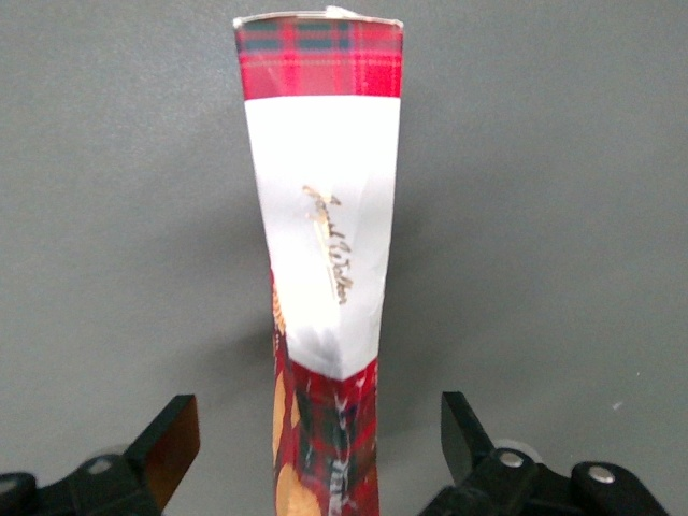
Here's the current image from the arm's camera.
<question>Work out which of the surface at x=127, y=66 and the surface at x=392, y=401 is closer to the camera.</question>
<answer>The surface at x=127, y=66</answer>
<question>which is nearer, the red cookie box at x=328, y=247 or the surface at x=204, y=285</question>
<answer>The red cookie box at x=328, y=247</answer>
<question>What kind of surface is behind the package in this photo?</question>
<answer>A plain, smooth gray surface</answer>
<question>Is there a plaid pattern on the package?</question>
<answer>Yes, the package has a plaid pattern.</answer>
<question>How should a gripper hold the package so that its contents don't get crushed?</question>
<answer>Gently, by its long sides</answer>
